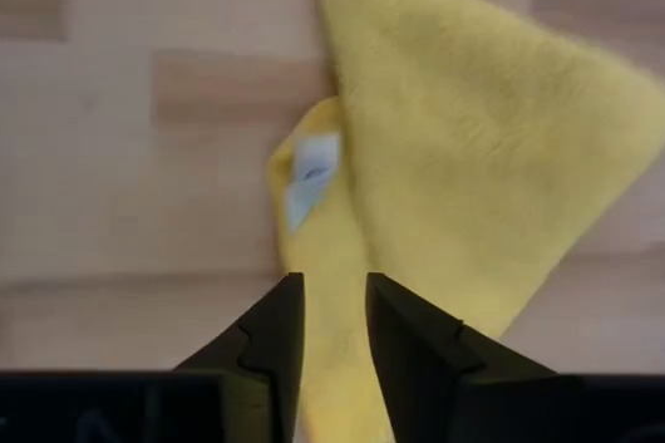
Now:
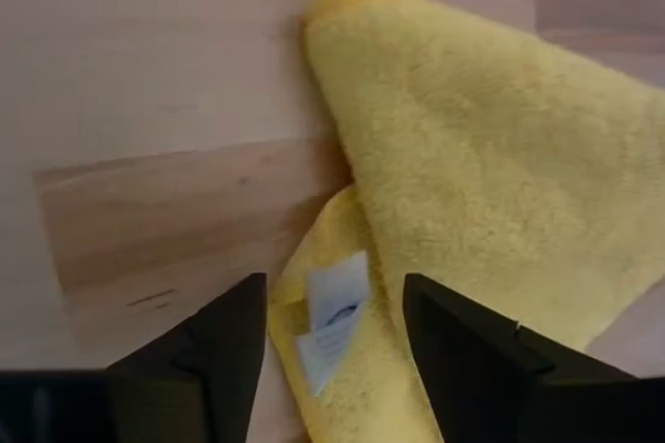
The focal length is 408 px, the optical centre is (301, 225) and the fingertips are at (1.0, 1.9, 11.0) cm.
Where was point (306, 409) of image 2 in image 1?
[282, 237]
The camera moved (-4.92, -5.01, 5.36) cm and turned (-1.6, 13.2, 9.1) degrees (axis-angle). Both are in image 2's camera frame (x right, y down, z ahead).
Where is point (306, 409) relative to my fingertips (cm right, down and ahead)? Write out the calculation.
In image 1: (282, 237)
Lens distortion: small
Without the rotation = (282, 237) rotated by (1.6, -13.2, -9.1) degrees = (187, 236)
Parallax in y = 236 - 409 = -173 px
Pixels from centre = 236 - 225 = 11 px
Depth = (focal length * move down - pixels from centre * move ahead) / parallax = (408 * (-5.01) - 11 * 5.36) / (-173) = (-2044.08 - 58.96) / (-173) = -2103.04 / (-173) = 12.2 cm
Right of the camera = (x - centre x) * depth / focal length = (306 - 301) * 12.2 / 408 = 0.1 cm
Down from the camera = (y - centre y) * depth / focal length = (409 - 225) * 12.2 / 408 = 5.5 cm
From the fingertips = (right, down, depth) - fingertips = (0.1, 5.5, 12.2) - (1.0, 1.9, 11.0) = (-0.9, 3.6, 1.2) cm
Between the fingers? no
